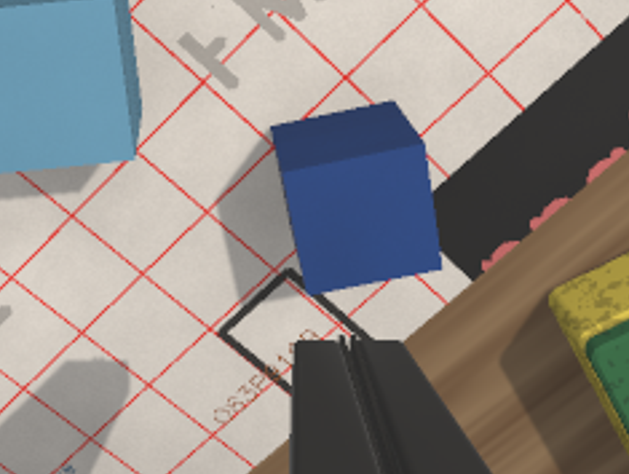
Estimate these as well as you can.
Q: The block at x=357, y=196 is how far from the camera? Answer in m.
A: Roughly 0.194 m from the viewpoint.
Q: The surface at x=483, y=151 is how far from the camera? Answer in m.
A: Roughly 0.227 m from the viewpoint.
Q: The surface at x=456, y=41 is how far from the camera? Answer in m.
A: Roughly 0.213 m from the viewpoint.
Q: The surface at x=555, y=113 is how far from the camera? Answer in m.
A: Roughly 0.225 m from the viewpoint.
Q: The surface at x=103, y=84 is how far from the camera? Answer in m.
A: Roughly 0.172 m from the viewpoint.
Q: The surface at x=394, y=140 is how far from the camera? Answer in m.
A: Roughly 0.195 m from the viewpoint.
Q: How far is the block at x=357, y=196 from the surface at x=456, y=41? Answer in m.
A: Around 0.048 m, point to point.
